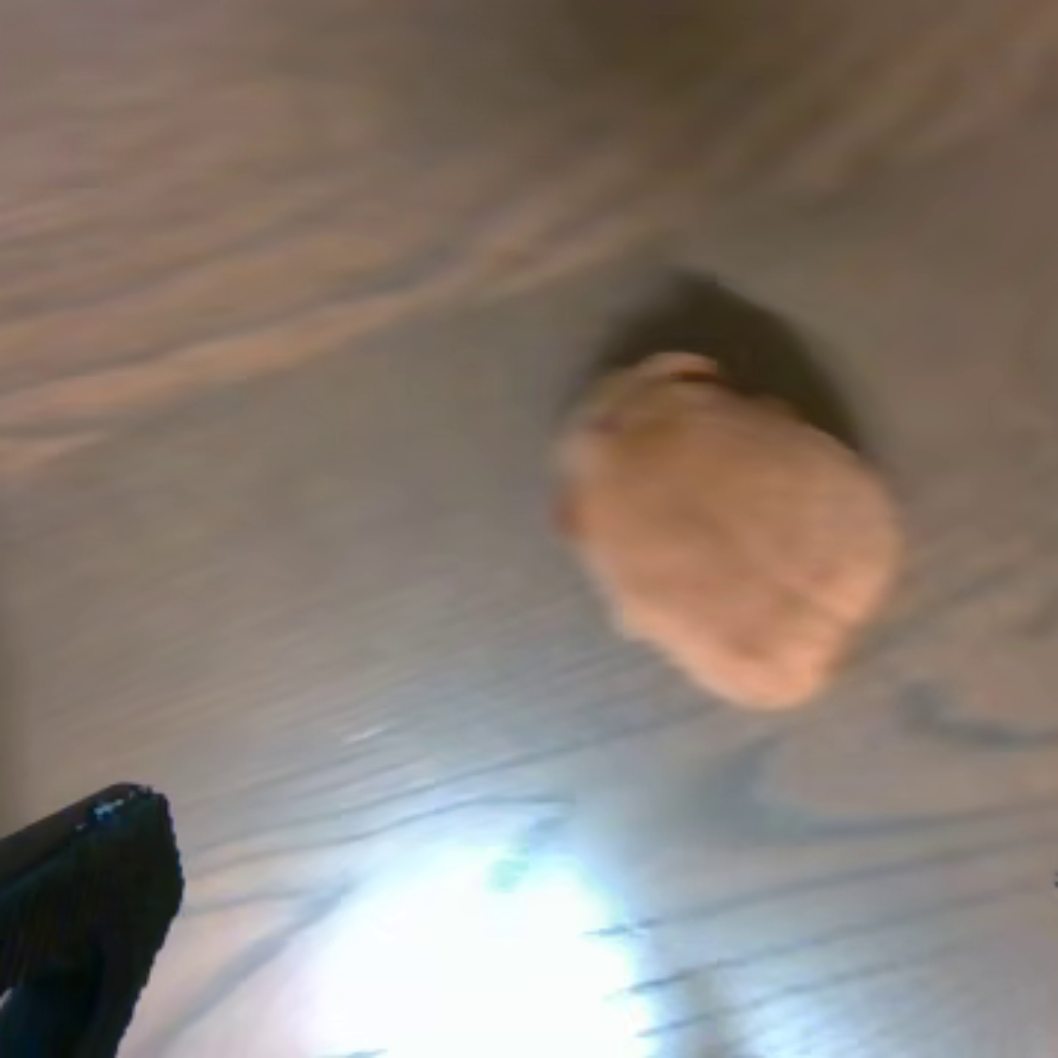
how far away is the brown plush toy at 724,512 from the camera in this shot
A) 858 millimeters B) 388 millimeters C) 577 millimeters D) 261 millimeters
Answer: D
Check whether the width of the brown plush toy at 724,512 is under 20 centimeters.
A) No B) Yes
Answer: B
